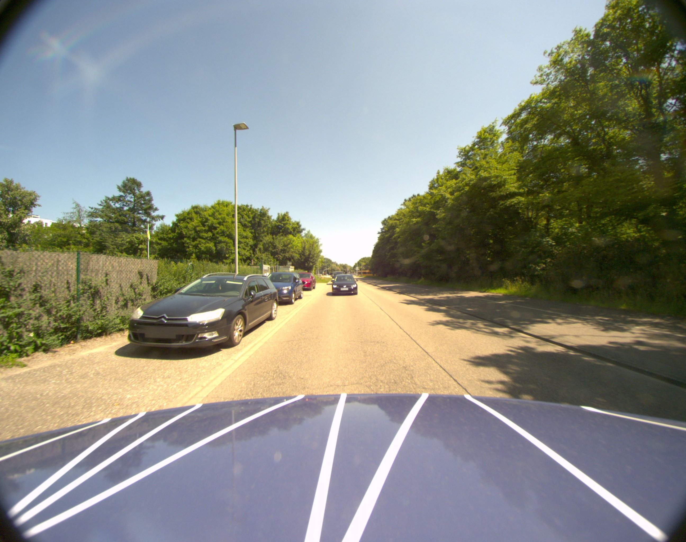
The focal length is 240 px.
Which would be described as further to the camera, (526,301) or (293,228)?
(293,228)

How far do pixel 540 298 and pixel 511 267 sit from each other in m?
9.57

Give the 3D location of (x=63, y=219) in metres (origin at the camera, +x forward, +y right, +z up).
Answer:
(48.99, -57.17, 11.01)

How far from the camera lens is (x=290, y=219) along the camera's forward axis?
159 ft

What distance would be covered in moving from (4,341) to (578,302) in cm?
1569

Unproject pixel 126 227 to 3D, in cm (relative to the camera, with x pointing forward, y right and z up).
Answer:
(4419, -4006, 840)

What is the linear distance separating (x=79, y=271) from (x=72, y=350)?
1.53 metres

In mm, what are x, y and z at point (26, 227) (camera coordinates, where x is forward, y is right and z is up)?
(50608, -66779, 9579)

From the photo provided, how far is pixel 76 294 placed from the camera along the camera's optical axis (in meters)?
4.67

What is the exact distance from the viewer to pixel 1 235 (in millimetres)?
48728

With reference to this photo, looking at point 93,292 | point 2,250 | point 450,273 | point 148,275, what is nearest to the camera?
point 93,292

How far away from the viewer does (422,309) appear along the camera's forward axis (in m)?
10.8

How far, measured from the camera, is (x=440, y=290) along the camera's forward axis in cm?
1934

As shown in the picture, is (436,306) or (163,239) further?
(163,239)

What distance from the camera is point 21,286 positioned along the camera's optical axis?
3.90 metres

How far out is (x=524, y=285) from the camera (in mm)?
14412

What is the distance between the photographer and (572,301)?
392 inches

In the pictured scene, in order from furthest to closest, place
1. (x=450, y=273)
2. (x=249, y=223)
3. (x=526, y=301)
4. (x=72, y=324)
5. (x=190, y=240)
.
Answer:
(x=249, y=223)
(x=190, y=240)
(x=450, y=273)
(x=526, y=301)
(x=72, y=324)

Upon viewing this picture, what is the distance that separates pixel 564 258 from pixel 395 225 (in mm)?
39515

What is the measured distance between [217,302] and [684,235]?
1643cm

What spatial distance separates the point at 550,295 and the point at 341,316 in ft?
34.5

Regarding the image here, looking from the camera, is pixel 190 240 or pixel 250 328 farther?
pixel 190 240

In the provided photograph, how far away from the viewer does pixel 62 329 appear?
4424mm
